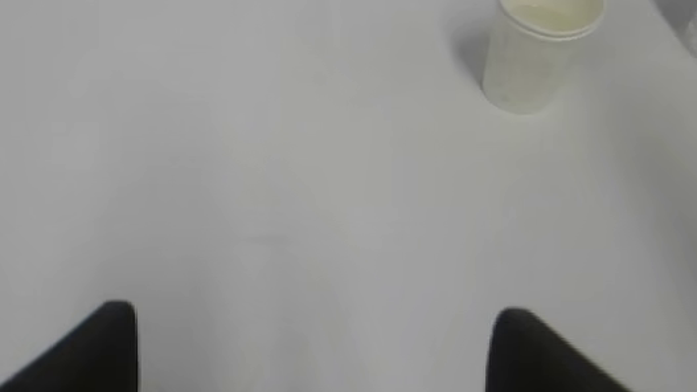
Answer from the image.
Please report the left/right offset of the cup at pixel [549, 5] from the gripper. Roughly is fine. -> From here, 0.16 m to the right.
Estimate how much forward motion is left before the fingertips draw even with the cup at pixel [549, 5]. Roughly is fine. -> About 0.35 m.
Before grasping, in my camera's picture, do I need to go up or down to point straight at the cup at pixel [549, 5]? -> Direction: up.
